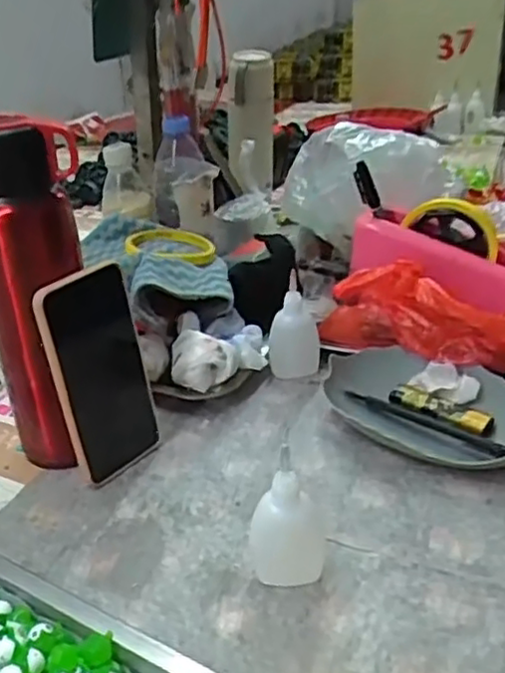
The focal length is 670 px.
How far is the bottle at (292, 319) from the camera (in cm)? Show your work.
Edge pixels: (294, 271), (293, 379)
Actual size ≈ 9.9 cm
Size in the image = √((294 - 293)² + (379 - 271)²) = 108 px
Distance = focal length × actual size / size in the image = 670 × 9.9 / 108 = 61.4 cm
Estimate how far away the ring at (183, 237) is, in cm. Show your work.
Edge pixels: (126, 237), (216, 252)
Actual size ≈ 9.5 cm
Size in the image = √((216 - 126)² + (252 - 237)²) = 91 px
Distance = focal length × actual size / size in the image = 670 × 9.5 / 91 = 69.9 cm
